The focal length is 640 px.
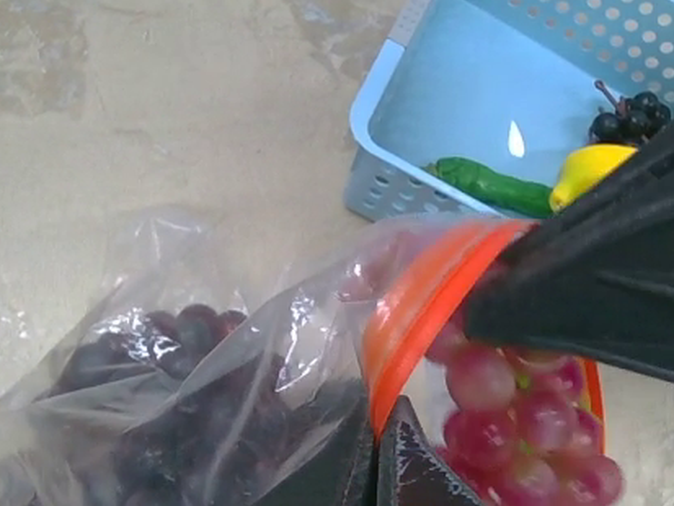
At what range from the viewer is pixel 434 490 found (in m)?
0.089

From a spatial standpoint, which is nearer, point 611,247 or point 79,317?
point 611,247

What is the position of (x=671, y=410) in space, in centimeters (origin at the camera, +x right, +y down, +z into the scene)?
(21.7, 10.2, 38.2)

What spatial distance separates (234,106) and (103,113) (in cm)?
7.1

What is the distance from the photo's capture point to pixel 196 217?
1.202 feet

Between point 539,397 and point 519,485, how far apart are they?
2.5 centimetres

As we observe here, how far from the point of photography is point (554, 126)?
43.7 cm

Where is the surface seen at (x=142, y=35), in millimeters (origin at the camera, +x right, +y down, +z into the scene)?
(-112, -127, 399)

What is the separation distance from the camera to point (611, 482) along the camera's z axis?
167mm

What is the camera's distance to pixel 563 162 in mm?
387

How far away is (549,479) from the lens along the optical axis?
16.2 centimetres

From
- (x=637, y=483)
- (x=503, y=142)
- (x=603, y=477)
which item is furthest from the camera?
(x=503, y=142)

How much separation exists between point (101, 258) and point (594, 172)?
280mm

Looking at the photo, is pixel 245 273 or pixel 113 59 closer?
pixel 245 273

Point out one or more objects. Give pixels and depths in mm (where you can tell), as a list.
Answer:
- crinkly clear bag (181,395)
- perforated blue basket (407,196): 336 mm

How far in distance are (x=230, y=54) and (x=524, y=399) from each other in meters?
0.309

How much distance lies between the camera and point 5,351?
0.324 meters

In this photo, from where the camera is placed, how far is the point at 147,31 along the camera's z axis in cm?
40.1
